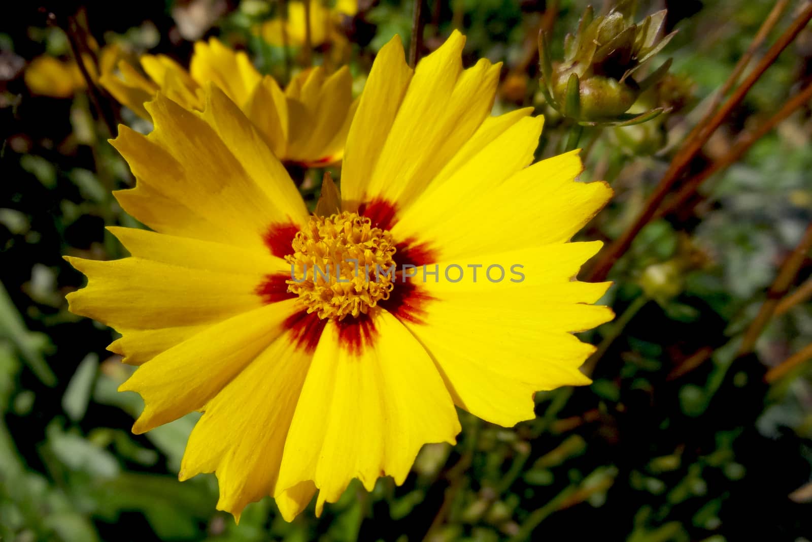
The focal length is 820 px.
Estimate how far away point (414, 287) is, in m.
0.089
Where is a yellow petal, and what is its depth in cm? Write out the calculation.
Position in the image: (515, 212)
Edges: (419, 238), (607, 184)
Span in pixels = sqrt((607 - 419)^2 + (238 - 184)^2) = 196 px
Actual span: about 1.9 cm
Distance = focal length * actual span / span in pixels = 820 * 1.9 / 196 = 7.9 cm
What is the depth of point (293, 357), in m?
0.084
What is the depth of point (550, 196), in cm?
7.9
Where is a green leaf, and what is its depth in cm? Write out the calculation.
Position in the image: (80, 387)
Edges: (71, 418), (92, 353)
Span in pixels = sqrt((92 - 71)^2 + (418 - 353)^2) = 68 px
Actual span: about 1.2 cm
Distance = focal length * actual span / span in pixels = 820 * 1.2 / 68 = 14.5 cm
